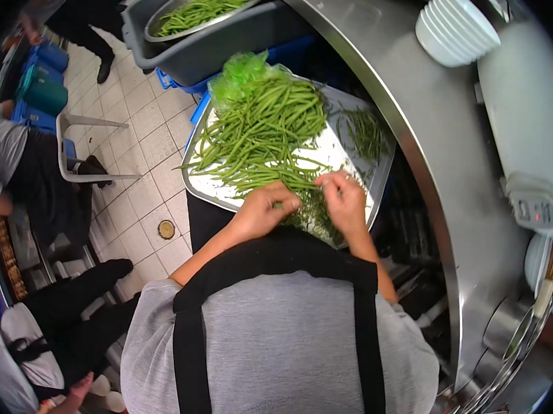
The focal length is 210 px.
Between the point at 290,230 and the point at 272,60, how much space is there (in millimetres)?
478

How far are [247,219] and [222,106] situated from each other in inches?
10.85

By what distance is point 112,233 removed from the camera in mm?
1011

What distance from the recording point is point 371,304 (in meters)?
0.217

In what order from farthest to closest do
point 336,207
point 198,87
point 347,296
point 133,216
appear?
1. point 133,216
2. point 198,87
3. point 336,207
4. point 347,296

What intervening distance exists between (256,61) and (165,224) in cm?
94.0

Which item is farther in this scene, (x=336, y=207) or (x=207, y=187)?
(x=207, y=187)

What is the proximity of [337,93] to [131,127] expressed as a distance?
1.179 metres

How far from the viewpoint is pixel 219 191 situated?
461 millimetres

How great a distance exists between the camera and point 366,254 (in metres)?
0.336

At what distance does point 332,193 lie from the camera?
1.057 feet

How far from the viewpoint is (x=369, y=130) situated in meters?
0.447

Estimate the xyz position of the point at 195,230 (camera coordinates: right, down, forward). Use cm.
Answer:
(-22.2, 6.3, 54.9)

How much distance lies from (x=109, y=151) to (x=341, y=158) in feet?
4.360

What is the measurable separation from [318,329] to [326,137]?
407 millimetres

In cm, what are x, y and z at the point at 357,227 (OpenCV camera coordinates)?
(13.0, 3.2, 32.2)

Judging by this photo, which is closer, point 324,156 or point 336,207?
point 336,207

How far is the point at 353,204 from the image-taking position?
1.021 feet

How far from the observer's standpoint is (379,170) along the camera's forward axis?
456 millimetres

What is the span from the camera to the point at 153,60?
0.271 m

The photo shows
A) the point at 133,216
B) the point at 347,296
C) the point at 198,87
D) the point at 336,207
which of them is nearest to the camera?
the point at 347,296

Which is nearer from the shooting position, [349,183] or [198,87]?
[349,183]

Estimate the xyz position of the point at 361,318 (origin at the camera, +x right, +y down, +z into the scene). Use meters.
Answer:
(0.097, 0.123, 0.201)
